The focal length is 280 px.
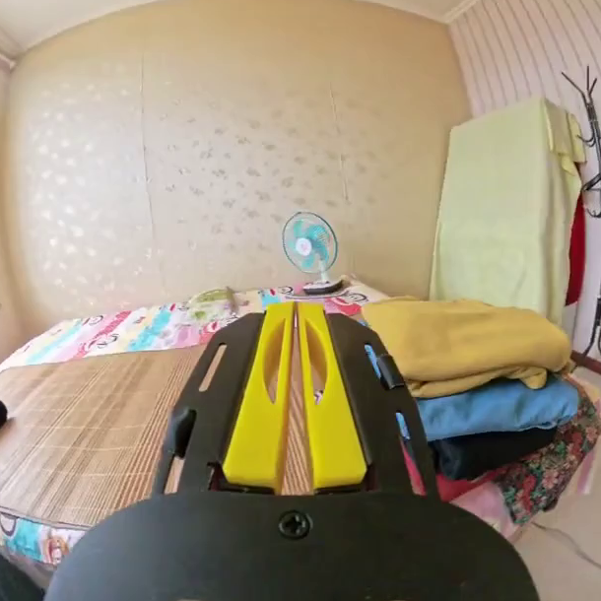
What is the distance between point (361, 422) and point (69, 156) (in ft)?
7.139

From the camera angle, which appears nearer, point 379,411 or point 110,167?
point 379,411

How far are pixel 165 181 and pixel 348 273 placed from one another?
4.164ft

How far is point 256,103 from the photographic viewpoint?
1368 mm

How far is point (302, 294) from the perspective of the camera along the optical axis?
157.9cm

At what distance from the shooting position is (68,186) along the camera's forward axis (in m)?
1.337

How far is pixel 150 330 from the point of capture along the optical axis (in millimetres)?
1267

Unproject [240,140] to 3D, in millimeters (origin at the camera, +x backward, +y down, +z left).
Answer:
(-1430, -928, 336)

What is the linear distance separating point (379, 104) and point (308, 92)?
1.474ft

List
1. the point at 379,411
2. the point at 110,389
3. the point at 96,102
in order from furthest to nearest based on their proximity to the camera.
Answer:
the point at 96,102, the point at 110,389, the point at 379,411

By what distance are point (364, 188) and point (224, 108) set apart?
96.5 cm

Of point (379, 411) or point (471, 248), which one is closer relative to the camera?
point (379, 411)

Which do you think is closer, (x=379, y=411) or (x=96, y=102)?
(x=379, y=411)

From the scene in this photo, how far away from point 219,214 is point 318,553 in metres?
1.690

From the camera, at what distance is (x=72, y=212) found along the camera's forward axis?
138.7cm

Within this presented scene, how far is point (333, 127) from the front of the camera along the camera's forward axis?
1473 mm

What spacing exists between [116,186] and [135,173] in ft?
0.489

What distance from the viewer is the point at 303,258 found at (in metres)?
1.527

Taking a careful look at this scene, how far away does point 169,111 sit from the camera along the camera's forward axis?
4.282 ft

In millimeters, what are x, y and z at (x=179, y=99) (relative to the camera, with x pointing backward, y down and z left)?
(-1288, -1195, 694)

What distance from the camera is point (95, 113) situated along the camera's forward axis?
3.995 ft

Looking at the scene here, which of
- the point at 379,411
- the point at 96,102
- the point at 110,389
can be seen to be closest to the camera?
the point at 379,411

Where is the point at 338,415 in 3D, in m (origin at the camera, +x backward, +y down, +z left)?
(-0.072, 0.032, -0.011)
